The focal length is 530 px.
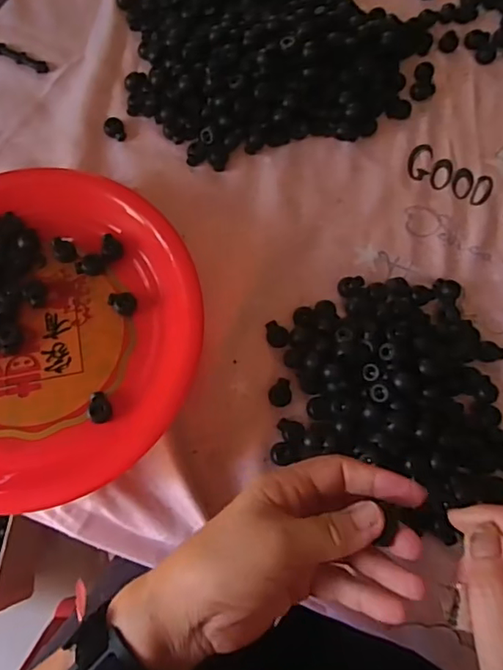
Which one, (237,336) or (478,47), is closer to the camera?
(237,336)

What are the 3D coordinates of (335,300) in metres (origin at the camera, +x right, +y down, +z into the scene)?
(0.066, -0.031, 0.461)

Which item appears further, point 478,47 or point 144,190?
point 478,47

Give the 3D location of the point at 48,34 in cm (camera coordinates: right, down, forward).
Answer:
(-19.8, -29.0, 47.4)

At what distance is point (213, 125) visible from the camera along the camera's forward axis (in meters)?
0.463

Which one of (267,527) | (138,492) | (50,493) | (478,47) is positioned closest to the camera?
(267,527)

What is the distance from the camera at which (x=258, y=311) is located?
1.474 ft

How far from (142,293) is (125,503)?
0.521 feet

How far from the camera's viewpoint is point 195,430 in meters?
0.423

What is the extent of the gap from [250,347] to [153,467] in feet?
0.403

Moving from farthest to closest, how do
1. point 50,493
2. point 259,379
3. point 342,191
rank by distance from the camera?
point 342,191 > point 259,379 > point 50,493

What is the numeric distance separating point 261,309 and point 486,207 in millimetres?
228

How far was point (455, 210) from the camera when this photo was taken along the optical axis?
19.57 inches

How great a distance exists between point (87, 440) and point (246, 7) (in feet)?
1.372

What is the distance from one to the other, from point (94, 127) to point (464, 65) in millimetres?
364

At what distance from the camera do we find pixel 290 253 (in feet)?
1.523

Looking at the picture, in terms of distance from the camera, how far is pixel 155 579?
29.0 cm

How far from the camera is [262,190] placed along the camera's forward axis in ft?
1.557

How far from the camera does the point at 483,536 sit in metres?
0.301

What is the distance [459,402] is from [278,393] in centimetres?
14.4

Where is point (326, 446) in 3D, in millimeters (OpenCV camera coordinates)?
(52, 83, 422)

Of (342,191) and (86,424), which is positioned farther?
(342,191)

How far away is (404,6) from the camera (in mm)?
536
